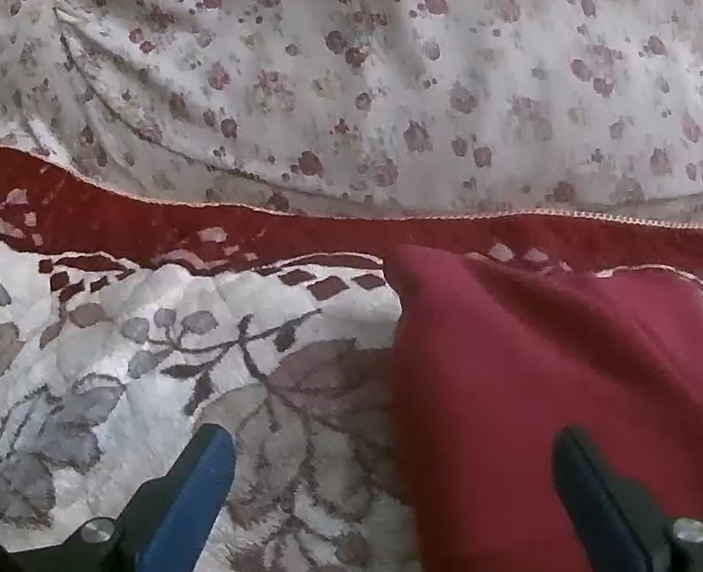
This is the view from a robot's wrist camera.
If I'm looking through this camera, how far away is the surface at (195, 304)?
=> The depth is 0.359 m.
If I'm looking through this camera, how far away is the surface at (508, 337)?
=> The depth is 0.217 m.
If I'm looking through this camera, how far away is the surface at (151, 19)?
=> The depth is 0.487 m.
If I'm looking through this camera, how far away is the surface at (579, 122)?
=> The depth is 0.428 m.
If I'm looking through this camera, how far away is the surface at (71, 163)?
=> The depth is 0.514 m.
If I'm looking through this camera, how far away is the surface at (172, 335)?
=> The depth is 0.328 m.
